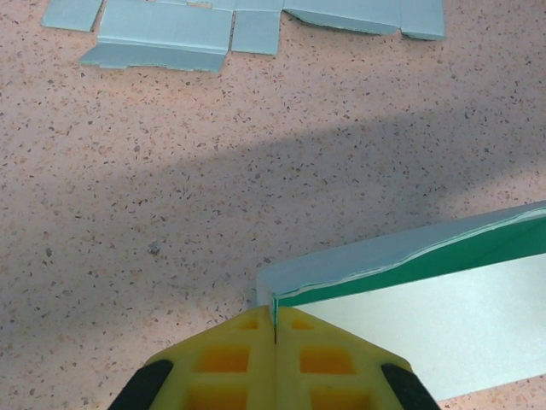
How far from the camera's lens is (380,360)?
0.064 m

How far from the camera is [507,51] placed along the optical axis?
284 millimetres

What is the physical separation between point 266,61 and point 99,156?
143 millimetres

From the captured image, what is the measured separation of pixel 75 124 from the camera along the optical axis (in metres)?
0.231

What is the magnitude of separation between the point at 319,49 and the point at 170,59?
11.7 cm

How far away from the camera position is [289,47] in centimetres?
26.6

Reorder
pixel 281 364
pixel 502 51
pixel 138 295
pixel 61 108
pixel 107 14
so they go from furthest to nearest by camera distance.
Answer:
pixel 502 51 → pixel 107 14 → pixel 61 108 → pixel 138 295 → pixel 281 364

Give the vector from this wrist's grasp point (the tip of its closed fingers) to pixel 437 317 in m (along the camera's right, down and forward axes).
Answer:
(0.053, 0.003, 0.016)

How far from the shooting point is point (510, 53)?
28.4 centimetres

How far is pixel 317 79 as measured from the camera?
25.9 centimetres

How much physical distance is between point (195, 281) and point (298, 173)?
0.100 meters

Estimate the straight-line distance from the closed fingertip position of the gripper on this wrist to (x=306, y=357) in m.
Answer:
0.024

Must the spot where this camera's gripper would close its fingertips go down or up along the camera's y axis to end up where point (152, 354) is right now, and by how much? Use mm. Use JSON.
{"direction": "down", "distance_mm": 54}

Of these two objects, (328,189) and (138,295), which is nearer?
(138,295)

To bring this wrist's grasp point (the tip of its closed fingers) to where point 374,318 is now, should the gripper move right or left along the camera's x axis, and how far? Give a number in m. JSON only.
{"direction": "right", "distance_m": 0.032}

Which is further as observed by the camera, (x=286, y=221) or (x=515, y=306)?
(x=286, y=221)

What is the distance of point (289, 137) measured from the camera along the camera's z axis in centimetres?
24.2

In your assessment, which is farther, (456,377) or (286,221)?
(286,221)

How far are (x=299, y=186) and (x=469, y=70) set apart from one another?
182 millimetres

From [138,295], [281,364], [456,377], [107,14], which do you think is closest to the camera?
[281,364]

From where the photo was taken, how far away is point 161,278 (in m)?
0.207

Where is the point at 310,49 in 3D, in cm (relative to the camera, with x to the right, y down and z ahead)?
(3.1, -12.5, 26.7)

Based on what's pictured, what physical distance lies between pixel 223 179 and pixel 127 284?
0.090 meters

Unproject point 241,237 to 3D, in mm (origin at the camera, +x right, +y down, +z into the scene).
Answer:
(-21, 21, 218)

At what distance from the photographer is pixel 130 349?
19.4 cm

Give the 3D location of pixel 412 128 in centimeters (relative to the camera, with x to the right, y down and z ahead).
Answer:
(10.7, -5.8, 25.4)

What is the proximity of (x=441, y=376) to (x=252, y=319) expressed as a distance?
0.071 metres
